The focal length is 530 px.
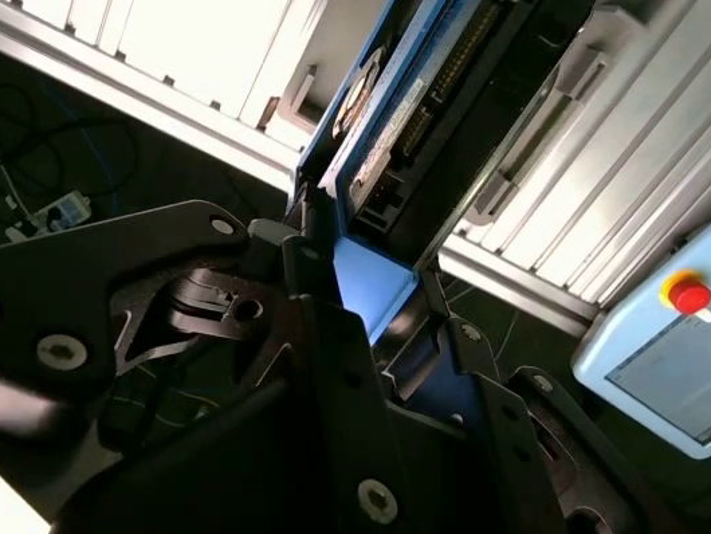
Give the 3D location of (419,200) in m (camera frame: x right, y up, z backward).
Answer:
(0.015, 0.016, -0.131)

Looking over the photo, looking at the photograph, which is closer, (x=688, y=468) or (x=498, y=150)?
(x=498, y=150)

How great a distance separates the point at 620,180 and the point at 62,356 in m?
0.489

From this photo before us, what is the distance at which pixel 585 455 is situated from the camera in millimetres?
104

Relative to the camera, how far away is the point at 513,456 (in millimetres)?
85

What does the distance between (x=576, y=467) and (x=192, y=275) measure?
83 mm

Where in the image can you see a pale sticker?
(397,122)

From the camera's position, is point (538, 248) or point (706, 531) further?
point (706, 531)

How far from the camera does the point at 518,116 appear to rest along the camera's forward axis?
0.412ft

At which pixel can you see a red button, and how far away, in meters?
(690,294), 0.457 meters

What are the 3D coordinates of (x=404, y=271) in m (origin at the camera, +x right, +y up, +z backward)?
(0.012, -0.001, -0.129)

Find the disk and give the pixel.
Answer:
(358, 93)

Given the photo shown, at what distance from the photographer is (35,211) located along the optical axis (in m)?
1.309

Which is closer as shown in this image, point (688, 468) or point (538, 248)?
point (538, 248)

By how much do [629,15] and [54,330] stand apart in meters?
0.413

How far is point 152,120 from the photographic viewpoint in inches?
16.60

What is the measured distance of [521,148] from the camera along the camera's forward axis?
0.441m

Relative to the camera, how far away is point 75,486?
0.061 m

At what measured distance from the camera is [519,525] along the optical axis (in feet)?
0.239

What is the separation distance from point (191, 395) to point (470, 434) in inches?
63.91
